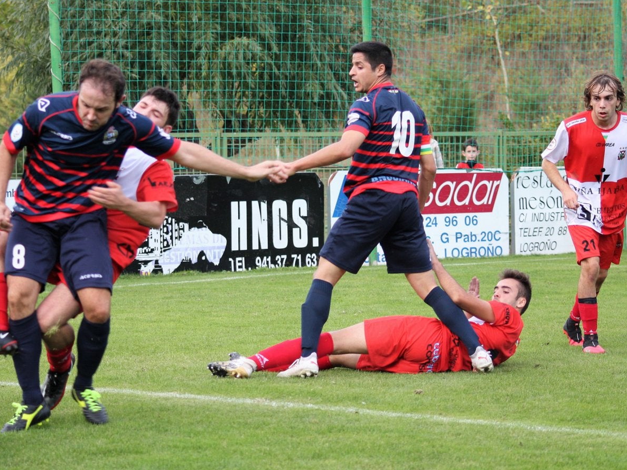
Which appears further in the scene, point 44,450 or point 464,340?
point 464,340

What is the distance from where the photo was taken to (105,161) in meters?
9.55

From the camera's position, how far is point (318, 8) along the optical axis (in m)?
31.9

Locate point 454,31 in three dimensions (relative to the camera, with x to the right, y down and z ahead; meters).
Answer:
(2.69, -3.90, 34.68)

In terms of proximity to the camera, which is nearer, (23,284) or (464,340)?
(23,284)

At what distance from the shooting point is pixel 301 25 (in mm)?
31535

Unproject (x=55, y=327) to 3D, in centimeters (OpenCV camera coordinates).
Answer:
(-133, 48, 937)

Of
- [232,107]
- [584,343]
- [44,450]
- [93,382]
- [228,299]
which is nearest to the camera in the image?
[44,450]

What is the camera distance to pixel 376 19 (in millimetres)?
31700

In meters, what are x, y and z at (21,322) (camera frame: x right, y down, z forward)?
(-1.47, 0.44, 9.11)

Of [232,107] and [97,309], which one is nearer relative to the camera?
[97,309]

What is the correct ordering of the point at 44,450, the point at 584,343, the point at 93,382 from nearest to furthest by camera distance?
the point at 44,450, the point at 93,382, the point at 584,343

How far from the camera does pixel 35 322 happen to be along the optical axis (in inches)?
361

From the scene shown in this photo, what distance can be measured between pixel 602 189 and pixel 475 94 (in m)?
22.1

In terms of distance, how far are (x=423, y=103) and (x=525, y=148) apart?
2.80 metres

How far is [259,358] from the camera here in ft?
39.8

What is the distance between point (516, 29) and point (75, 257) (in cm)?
2994

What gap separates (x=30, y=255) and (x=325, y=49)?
23.1 meters

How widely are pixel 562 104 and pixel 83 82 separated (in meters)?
28.9

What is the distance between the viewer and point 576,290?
21.6 meters

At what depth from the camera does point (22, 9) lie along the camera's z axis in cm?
4455

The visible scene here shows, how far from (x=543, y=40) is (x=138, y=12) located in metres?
9.28

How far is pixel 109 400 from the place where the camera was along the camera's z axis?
421 inches
